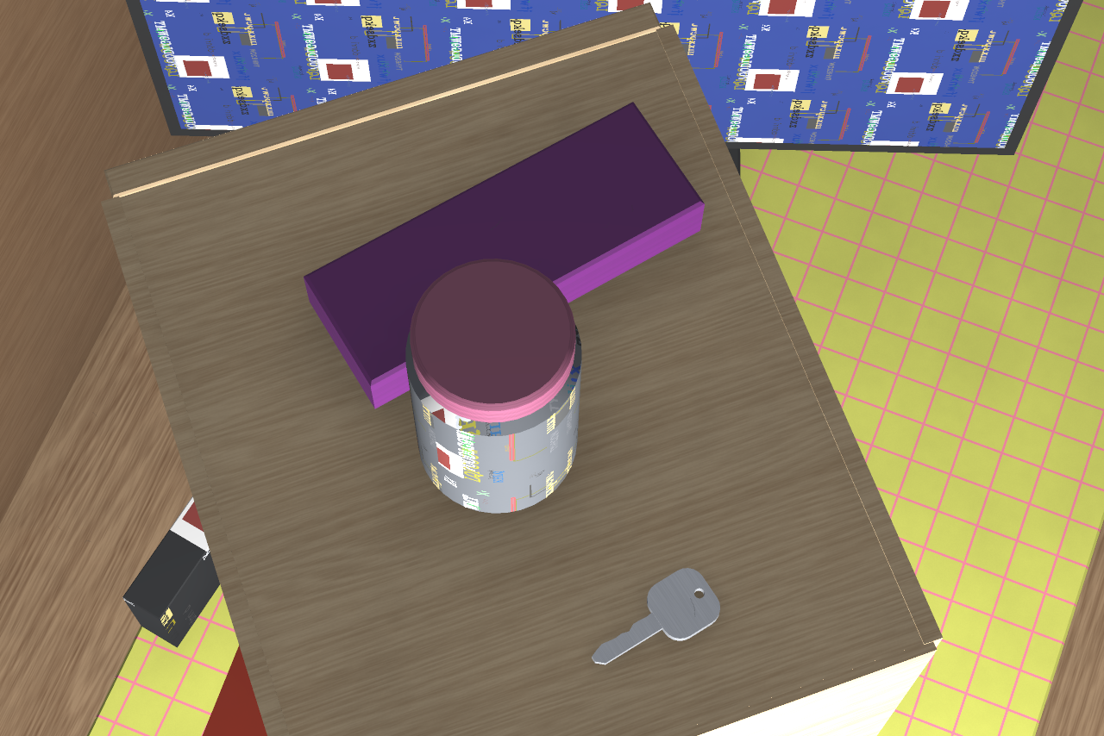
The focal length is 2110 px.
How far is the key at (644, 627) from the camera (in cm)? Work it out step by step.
Real span ≈ 5.3 cm
Opposite edges: (592, 660), (709, 588)
Span in the image = √((709 - 592)² + (660 - 588)²) = 137 px
Depth = focal length × real span / span in the image = 2110 × 5.3 / 137 = 81.6 cm
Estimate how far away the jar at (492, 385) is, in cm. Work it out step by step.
Real span ≈ 6.0 cm
Opposite edges: (410, 392), (580, 379)
Span in the image = √((580 - 410)² + (392 - 379)²) = 170 px
Depth = focal length × real span / span in the image = 2110 × 6.0 / 170 = 74.5 cm
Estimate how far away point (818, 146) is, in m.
1.476
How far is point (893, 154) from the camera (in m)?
1.563
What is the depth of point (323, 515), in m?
0.825
